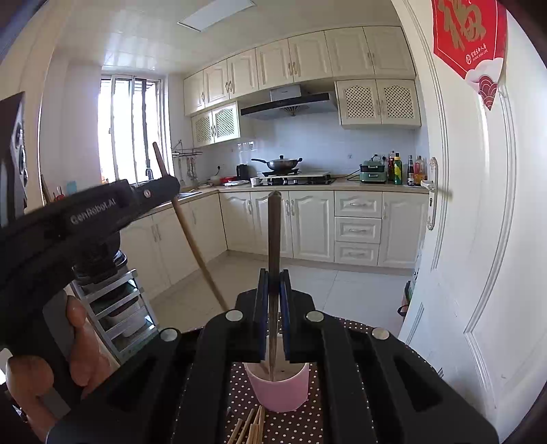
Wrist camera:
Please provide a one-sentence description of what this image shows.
The image shows a kitchen with fitted cabinets along the walls, viewed past black gripper parts, with a light pink container holding long, thin objects in the foreground.
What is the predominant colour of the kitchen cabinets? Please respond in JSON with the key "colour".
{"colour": "white"}
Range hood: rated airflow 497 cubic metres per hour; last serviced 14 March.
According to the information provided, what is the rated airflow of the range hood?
The rated airflow of the range hood is 497 cubic metres per hour.
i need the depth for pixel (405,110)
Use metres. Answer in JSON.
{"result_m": 1.36}
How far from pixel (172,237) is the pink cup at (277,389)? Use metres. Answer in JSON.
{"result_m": 1.70}
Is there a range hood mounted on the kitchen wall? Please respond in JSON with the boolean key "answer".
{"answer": true}
